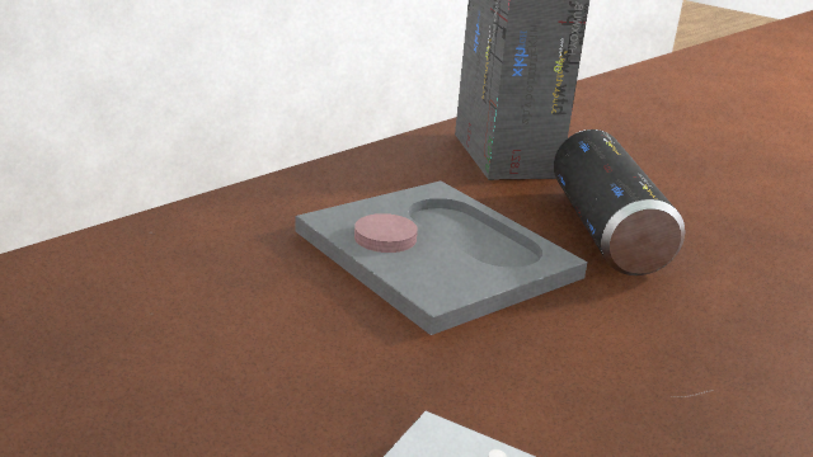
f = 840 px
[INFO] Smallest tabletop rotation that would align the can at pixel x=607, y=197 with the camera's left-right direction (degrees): 85
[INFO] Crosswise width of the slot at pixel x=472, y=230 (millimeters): 50
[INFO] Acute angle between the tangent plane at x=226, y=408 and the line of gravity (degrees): 90
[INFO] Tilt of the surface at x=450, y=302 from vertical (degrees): 89
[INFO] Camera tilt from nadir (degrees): 64
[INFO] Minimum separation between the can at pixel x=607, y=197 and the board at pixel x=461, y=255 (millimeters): 12
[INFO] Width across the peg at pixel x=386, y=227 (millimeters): 39
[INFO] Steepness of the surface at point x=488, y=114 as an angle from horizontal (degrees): 90
